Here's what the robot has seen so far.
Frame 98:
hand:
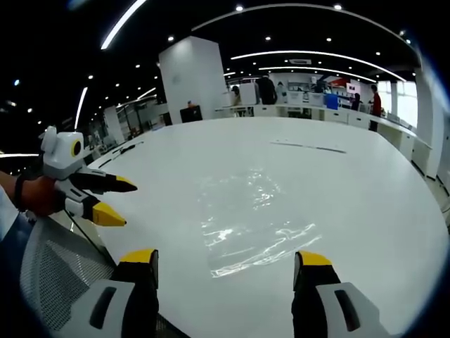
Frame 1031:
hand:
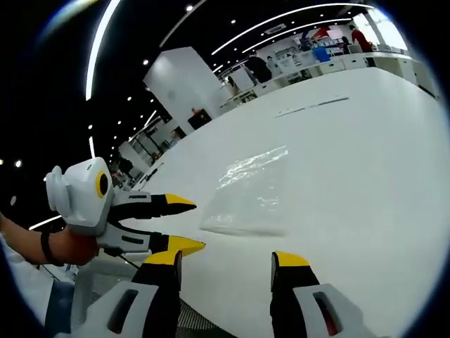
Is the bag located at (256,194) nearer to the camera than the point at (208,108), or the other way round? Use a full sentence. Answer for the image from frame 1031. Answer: Between the point at (208,108) and the bag located at (256,194), the one more in the foreground is the bag located at (256,194).
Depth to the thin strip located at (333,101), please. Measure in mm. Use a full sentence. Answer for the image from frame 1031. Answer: Along the camera's viewing axis, the thin strip located at (333,101) is 332 millimetres out.
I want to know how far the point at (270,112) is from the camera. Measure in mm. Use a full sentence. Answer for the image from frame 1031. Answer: The distance from the camera to the point at (270,112) is 565 millimetres.
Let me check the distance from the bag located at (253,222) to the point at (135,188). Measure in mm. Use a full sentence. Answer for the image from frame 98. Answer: The vector from the bag located at (253,222) to the point at (135,188) has a length of 231 millimetres.
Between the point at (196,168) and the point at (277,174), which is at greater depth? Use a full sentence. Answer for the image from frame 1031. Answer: Of the point at (196,168) and the point at (277,174), the camera is farther from the point at (196,168).
